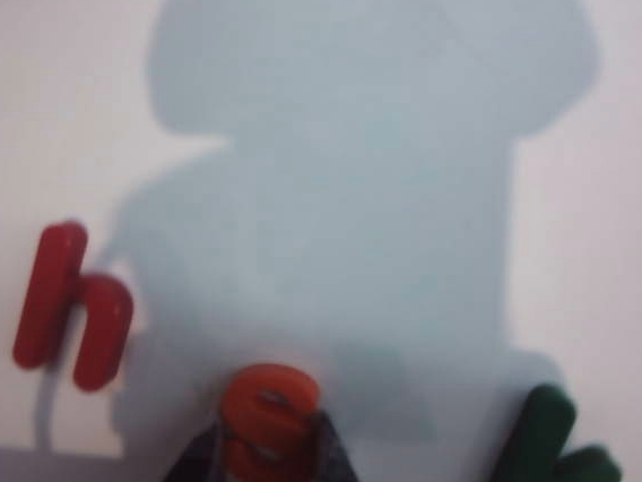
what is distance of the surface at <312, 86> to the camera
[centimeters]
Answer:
8.4 cm
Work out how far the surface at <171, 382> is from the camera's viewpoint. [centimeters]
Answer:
9.4 cm
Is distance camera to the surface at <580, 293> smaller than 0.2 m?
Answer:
yes
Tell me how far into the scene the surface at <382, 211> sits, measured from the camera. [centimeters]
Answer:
8.5 cm
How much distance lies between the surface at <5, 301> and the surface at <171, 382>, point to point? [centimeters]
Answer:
3.5 cm
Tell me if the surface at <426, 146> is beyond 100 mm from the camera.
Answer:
no
